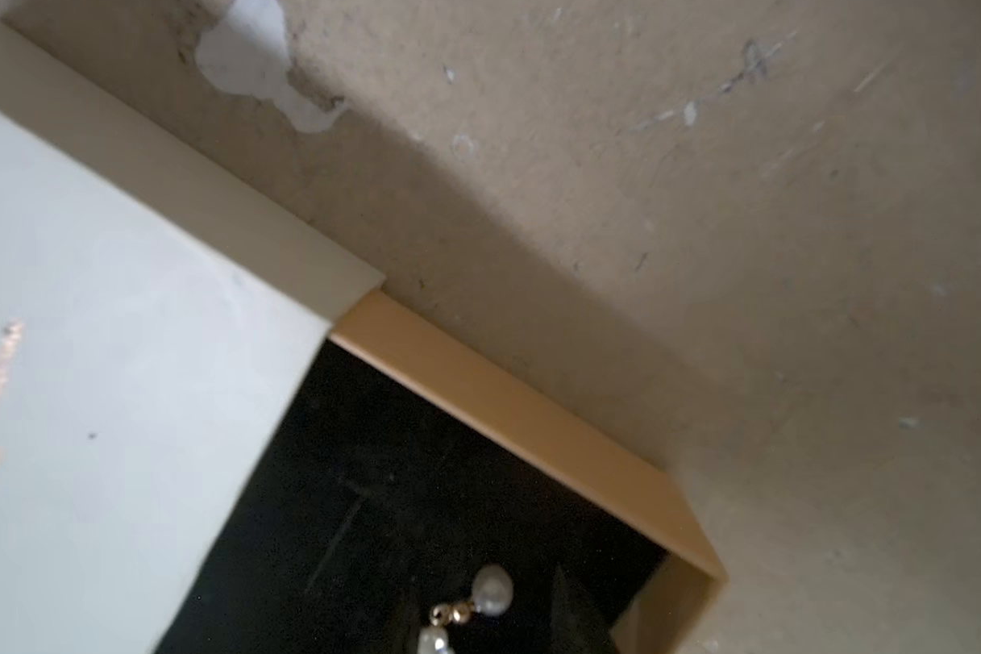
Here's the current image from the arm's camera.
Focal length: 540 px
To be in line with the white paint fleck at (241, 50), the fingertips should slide 49 millimetres left.
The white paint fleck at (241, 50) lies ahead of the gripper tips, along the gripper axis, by 54 millimetres.
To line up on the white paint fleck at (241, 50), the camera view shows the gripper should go up.
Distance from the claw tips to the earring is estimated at 11 millimetres.
